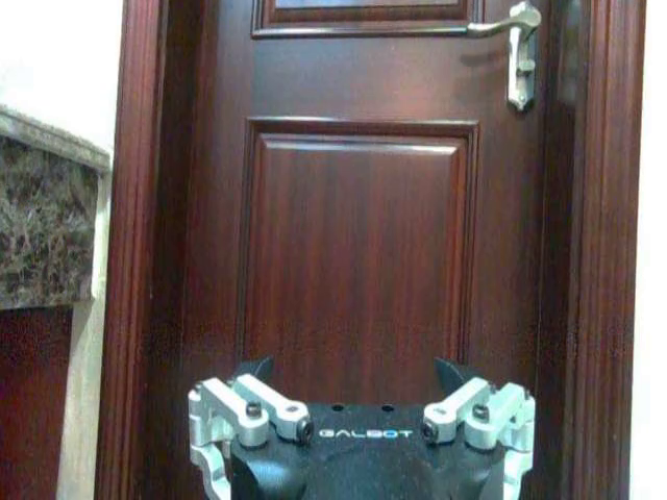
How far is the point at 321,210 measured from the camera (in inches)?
25.98

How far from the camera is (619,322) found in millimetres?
470

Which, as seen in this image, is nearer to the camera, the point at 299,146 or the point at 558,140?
the point at 558,140

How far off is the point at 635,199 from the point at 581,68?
0.17 metres

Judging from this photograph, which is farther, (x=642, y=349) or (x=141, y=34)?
(x=141, y=34)

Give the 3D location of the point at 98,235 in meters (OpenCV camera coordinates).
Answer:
(-0.429, -0.021, 0.596)

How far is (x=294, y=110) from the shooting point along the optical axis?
2.212 ft

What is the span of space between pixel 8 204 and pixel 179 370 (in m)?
0.34

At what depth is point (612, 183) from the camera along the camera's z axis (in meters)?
0.48

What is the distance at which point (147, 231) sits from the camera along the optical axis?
0.59 m

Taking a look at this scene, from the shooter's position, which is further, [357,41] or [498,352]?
[357,41]

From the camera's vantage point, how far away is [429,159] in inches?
25.02

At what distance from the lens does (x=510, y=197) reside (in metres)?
0.61

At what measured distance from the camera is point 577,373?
0.49 meters

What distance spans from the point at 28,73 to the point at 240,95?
0.38 meters

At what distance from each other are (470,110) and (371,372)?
1.347 ft

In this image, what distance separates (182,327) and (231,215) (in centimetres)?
19.8

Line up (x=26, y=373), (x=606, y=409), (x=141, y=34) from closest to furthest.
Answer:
(x=606, y=409) → (x=26, y=373) → (x=141, y=34)

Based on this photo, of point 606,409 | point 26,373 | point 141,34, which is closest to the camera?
point 606,409

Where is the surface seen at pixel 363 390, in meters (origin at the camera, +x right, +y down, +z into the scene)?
(0.045, 0.197, 0.639)

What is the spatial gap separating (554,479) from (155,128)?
0.79m

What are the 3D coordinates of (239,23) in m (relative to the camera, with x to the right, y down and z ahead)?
(-0.207, -0.353, 0.696)

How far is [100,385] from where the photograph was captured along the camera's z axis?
570mm
